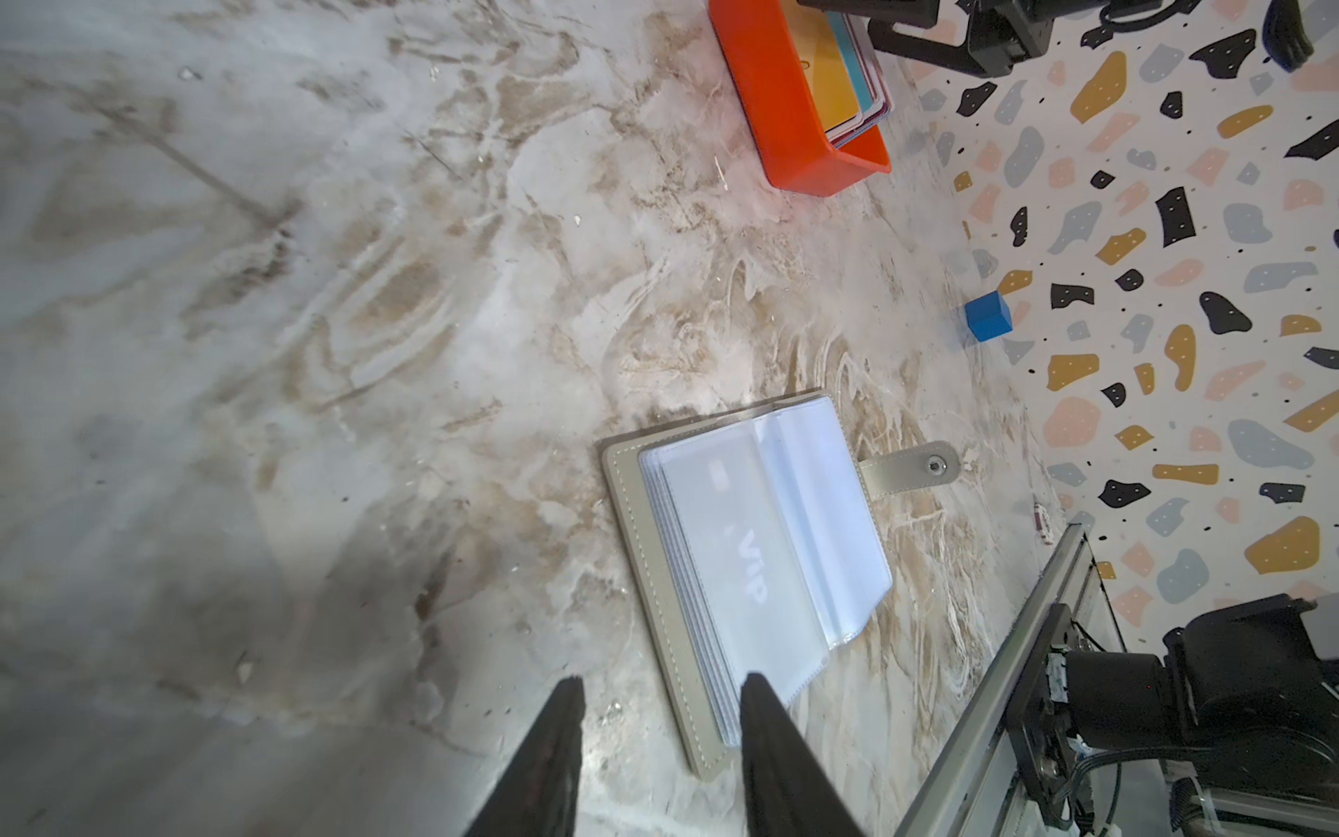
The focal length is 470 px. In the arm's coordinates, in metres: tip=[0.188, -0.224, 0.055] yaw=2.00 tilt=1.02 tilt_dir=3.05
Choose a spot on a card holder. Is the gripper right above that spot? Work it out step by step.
Card holder: at (637, 522)
Going straight down, the gripper lands at: (545, 692)
Offset right in the image ~ 0.024 m
Offset up in the image ~ 0.046 m
Image right, in the arm's axes = (cos(yaw), sin(yaw)) = (cos(2.00), sin(2.00)) = (-0.416, 0.909)
Image up, in the arm's axes = (-sin(yaw), cos(yaw)) = (-0.909, -0.416)
Move = offset right * image right + offset up * image up = 0.024 * (-0.416, 0.909) + 0.046 * (-0.909, -0.416) = (-0.052, 0.003) m
Goal = tip + move = (0.188, -0.224) + (-0.052, 0.003) = (0.136, -0.221) m
Length of the move = sqrt((-0.052)**2 + 0.003**2) = 0.052 m
Lined up (within 0.02 m)? 0.052 >= 0.02, so no
